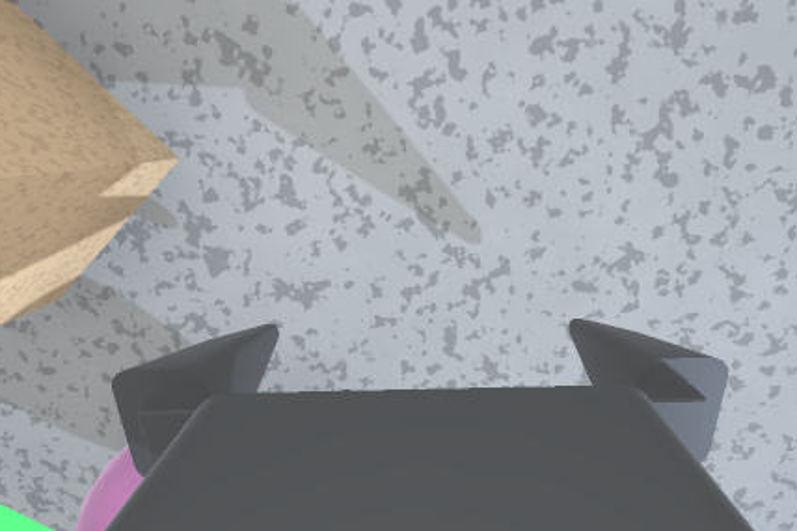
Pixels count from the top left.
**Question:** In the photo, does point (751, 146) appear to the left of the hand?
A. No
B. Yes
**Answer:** A

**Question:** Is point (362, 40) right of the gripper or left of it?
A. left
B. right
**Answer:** A

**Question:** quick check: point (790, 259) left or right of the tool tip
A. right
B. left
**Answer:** A

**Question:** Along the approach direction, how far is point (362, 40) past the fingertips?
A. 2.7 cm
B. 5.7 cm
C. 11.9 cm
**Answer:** A

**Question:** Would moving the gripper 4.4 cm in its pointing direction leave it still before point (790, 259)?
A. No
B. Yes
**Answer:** A

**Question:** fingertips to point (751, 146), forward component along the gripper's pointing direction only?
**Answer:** 2.0 cm

